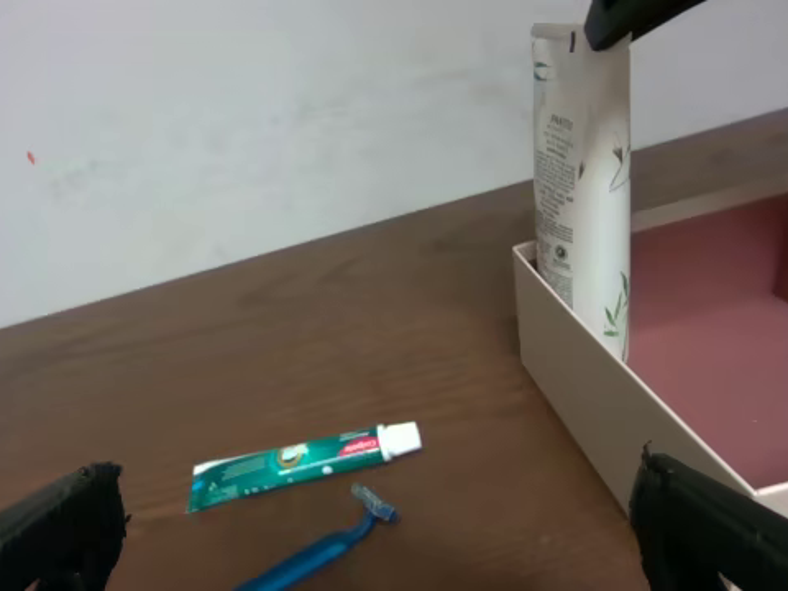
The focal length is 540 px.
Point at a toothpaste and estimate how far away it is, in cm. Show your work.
Position in the image: (229, 478)
Edges: (192, 489), (418, 430)
Apparent size = √((418 − 192)² + (489 − 430)²) = 234 px
Real size ≈ 14.3 cm
Distance from the camera = focal length × real size / apparent size = 540 × 14.3 / 234 = 33.0 cm
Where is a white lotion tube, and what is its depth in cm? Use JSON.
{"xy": [580, 74], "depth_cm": 22.3}
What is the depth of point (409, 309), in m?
0.458
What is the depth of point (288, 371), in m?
0.418
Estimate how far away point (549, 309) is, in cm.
28.7
